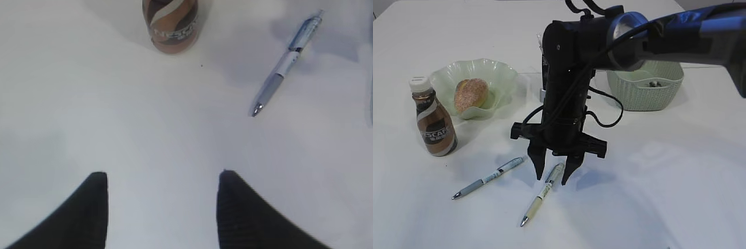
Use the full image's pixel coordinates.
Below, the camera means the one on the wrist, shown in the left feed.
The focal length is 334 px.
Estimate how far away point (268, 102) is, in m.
0.380
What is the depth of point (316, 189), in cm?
35.5
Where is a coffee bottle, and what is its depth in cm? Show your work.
Pixel: (171, 12)
Edges: (142, 4), (198, 4)
Span in pixels = 198 - 142 = 56 px
Actual span ~ 5.5 cm
Distance = focal length * actual span / span in pixels = 334 * 5.5 / 56 = 32.8 cm
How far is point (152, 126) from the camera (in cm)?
38.8
